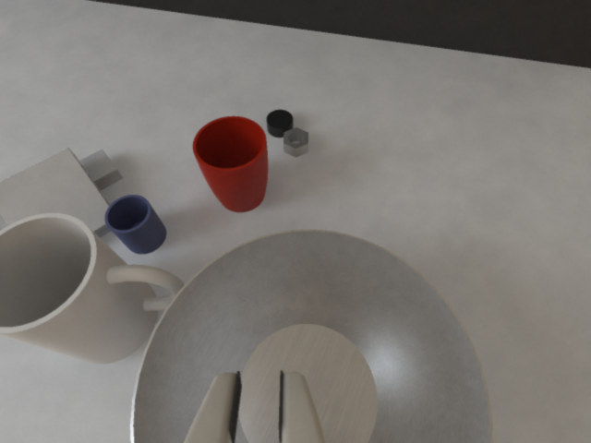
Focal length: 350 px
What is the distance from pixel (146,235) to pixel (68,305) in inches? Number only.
4.3
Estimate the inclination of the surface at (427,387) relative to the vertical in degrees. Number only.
34
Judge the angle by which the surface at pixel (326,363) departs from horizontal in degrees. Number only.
0
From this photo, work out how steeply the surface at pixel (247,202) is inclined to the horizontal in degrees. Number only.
81
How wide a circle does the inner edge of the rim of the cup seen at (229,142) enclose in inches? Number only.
2.1
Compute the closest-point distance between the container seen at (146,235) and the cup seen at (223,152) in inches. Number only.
1.9
